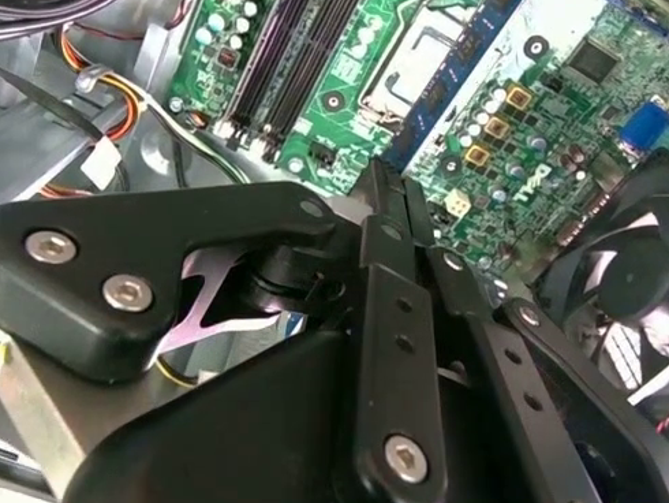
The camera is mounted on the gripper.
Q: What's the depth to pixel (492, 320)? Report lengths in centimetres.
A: It's 11.2 cm away.
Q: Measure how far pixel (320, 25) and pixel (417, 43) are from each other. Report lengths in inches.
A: Estimated: 1.9 in.
